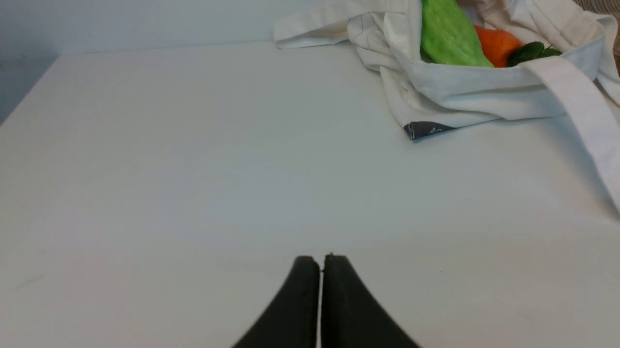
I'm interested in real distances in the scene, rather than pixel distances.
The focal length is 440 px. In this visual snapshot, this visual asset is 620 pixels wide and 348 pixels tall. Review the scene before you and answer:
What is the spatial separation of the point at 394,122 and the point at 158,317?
0.25 metres

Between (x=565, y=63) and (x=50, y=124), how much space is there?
0.44 m

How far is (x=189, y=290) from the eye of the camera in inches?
10.70

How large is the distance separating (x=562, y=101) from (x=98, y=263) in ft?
1.08

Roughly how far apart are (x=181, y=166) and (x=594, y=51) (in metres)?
0.35

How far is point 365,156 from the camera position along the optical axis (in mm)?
361

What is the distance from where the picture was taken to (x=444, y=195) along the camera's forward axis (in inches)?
12.75

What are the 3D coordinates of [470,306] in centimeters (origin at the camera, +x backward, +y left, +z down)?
(-25.5, -9.2, 7.4)

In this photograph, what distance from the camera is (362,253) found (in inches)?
11.30

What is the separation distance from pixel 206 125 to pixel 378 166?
0.539 feet

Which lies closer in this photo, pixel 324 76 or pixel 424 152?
pixel 424 152

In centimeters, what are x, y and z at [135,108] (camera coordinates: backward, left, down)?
(-43.0, 17.3, -6.9)

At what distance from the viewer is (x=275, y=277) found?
27.6cm

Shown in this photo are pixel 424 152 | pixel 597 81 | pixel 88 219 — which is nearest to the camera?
pixel 88 219

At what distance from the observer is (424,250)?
0.939 ft

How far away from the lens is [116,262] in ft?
0.95

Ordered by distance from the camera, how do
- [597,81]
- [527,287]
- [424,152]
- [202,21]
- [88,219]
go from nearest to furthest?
1. [527,287]
2. [88,219]
3. [424,152]
4. [597,81]
5. [202,21]

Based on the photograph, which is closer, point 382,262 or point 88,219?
point 382,262

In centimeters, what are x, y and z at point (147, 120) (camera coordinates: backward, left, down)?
(-41.3, 15.5, -5.6)

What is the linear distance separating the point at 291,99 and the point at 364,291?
0.35 metres

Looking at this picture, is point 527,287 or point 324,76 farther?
point 324,76

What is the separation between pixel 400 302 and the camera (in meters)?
0.26

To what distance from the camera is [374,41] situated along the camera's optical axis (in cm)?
44.3
